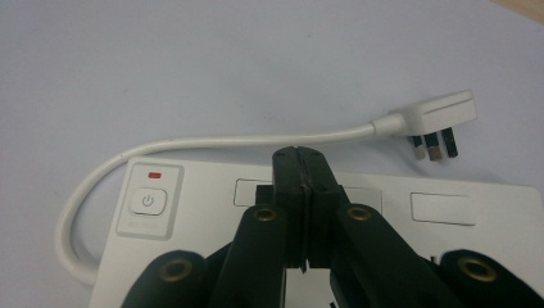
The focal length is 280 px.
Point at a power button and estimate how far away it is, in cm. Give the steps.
Pixel: (148, 202)
Edges: (131, 202), (164, 202)
Span in pixels = 164 − 131 = 33 px
Physical span ≈ 1.8 cm
Distance from the camera = focal length × physical span ÷ span in pixels = 280 × 1.8 ÷ 33 = 15.3 cm
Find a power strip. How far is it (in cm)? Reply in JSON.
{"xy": [186, 199], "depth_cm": 14.4}
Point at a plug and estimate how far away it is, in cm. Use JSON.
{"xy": [427, 118], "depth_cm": 14.2}
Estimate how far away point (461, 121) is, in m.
0.143
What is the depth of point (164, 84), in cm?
20.0
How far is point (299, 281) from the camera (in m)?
0.126
